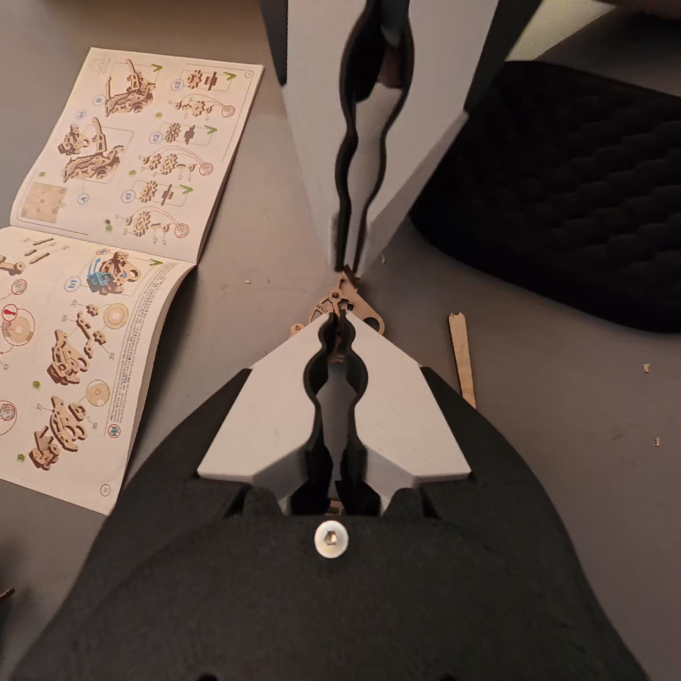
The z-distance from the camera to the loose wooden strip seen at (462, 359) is 15.4 centimetres.
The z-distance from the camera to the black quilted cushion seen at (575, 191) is 14.9 centimetres.
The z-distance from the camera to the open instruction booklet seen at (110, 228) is 18.9 centimetres.
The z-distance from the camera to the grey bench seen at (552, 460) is 14.5 centimetres.
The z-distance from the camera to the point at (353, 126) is 9.8 centimetres.
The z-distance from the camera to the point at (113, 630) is 4.1 centimetres.
